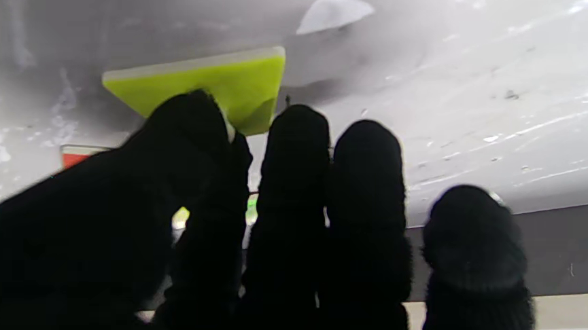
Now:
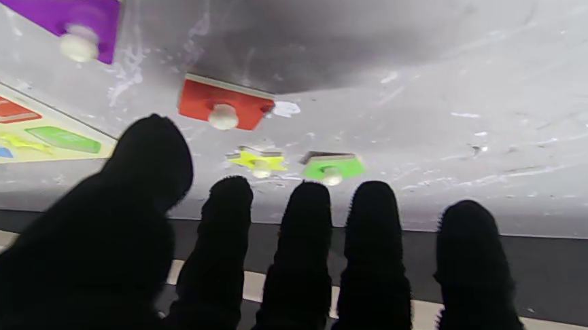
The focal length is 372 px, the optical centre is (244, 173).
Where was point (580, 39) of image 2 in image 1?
[471, 74]
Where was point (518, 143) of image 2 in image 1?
[424, 161]
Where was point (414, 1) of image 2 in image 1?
[305, 56]
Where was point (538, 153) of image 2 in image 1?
[442, 166]
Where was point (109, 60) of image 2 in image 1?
out of view
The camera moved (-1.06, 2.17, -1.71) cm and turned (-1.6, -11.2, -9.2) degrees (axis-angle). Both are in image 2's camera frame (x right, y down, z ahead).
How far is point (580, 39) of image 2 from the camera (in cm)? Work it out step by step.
Match in image 1: (471, 74)
Lens distortion: too large to triangulate
Estimated depth ≈ 11.4 cm
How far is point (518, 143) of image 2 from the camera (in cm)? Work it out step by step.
Match in image 1: (424, 161)
Lens distortion: small
With the camera's turn undone = (424, 161) rotated by (1.6, 11.2, 9.2) degrees = (525, 187)
Parallax in y = 187 - 143 = 44 px
Pixels from centre = 187 - 173 = 14 px
Depth = (focal length × move down - pixels from centre × move ahead) / parallax = (372 × 2.17 - 14 × (-1.71)) / 44 = (807.24 - (-23.94)) / 44 = 831.18 / 44 = 18.9 cm
